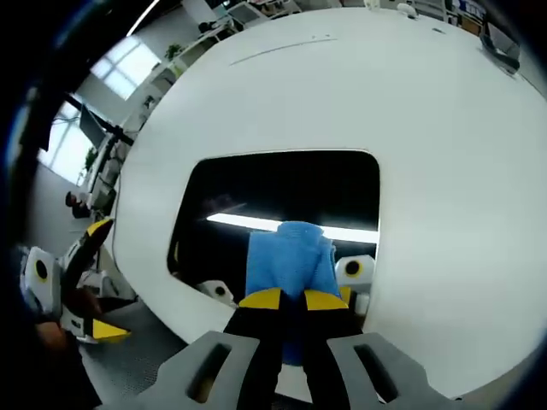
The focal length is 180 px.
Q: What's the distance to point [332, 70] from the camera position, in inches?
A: About 8.1 in.
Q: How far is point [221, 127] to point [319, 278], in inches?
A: About 9.6 in.
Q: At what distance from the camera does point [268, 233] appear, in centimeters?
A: About 12.1 cm.
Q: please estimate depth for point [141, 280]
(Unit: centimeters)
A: About 21.3 cm.
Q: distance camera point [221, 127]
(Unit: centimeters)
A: About 24.2 cm.
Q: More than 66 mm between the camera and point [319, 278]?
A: Yes.
